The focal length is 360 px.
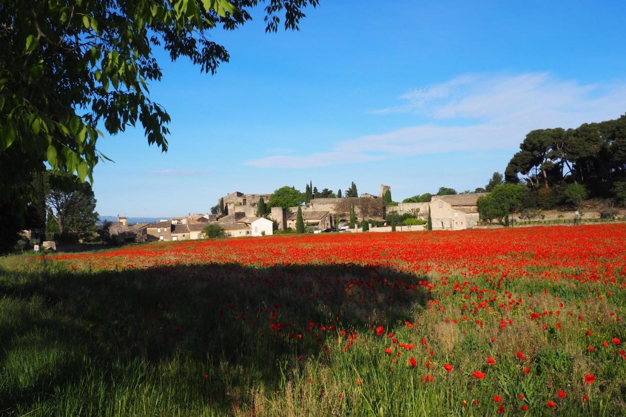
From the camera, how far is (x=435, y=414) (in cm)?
273

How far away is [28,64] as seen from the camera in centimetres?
311

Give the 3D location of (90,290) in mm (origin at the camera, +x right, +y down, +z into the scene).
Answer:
(-4778, 1756, 7746)

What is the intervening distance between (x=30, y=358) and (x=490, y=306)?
6796 mm

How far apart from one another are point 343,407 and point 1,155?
4261 mm

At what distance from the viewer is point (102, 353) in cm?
406

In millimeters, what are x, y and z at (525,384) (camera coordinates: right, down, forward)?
(1967, 1629, 3344)

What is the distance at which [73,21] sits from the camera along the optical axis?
3318mm

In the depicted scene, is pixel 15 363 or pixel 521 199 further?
pixel 521 199

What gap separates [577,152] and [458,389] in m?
74.2

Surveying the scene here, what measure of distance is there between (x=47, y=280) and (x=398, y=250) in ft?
47.6

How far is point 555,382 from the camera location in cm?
359

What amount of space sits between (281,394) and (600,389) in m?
3.17

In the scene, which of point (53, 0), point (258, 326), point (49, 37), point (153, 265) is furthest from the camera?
point (153, 265)

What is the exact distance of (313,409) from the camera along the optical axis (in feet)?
9.38

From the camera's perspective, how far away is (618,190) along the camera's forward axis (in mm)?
52969

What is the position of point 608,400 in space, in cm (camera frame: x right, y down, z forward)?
(252, 164, 308)

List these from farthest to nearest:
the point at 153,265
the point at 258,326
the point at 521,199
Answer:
the point at 521,199 > the point at 153,265 > the point at 258,326

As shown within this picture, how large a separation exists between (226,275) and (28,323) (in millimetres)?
5737

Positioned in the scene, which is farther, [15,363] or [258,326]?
[258,326]

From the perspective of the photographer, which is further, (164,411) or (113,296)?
(113,296)

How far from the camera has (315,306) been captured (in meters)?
6.51

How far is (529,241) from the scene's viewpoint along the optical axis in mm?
19734
